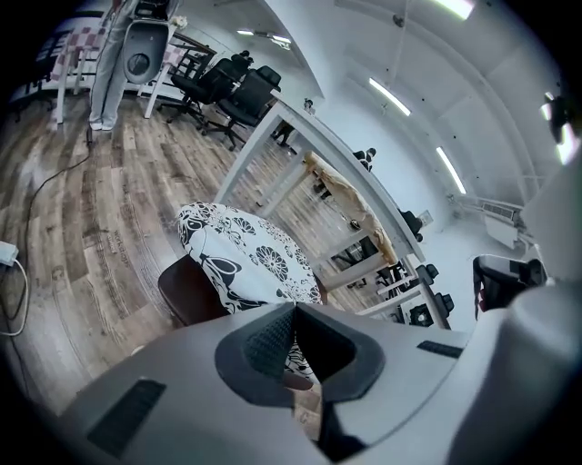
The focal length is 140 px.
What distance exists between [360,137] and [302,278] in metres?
4.92

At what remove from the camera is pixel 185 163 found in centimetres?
87.0

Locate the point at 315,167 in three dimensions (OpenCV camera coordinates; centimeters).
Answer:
(5.4, -16.9, 32.1)

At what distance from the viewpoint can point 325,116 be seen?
3.70 meters

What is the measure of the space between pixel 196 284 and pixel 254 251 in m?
0.15

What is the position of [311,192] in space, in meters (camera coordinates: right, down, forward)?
(0.382, -0.916, 2.838)

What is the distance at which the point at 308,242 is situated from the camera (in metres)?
1.50

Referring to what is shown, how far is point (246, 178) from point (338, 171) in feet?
3.95

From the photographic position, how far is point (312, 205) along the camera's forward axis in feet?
7.68

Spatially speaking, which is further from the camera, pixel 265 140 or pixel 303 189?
pixel 303 189

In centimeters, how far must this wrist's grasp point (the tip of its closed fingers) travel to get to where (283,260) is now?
27.5

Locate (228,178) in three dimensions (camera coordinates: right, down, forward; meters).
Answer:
(-0.347, -0.305, 0.669)

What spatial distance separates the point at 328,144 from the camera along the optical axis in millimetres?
429

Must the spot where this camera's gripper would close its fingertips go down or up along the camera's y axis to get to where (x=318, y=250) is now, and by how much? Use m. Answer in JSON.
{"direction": "down", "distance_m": 0.121}

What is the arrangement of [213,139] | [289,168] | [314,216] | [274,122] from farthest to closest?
[314,216]
[213,139]
[289,168]
[274,122]

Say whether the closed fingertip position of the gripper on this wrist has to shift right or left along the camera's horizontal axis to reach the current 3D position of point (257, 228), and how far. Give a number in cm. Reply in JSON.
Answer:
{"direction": "left", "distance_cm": 10.7}

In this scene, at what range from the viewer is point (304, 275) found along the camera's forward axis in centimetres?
39.2

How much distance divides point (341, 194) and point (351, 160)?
0.15 metres

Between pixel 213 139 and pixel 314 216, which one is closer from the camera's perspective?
pixel 213 139

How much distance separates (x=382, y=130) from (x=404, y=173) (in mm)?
1468

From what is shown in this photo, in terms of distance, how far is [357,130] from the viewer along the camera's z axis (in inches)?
136.33

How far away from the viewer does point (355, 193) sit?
364 millimetres

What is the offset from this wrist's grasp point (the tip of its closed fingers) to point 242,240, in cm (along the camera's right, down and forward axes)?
(-13.1, -4.1, 21.0)

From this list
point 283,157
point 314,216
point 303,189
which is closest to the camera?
point 314,216

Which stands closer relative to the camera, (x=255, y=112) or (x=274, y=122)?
(x=274, y=122)

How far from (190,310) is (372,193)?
575mm

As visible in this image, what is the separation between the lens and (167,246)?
0.53 metres
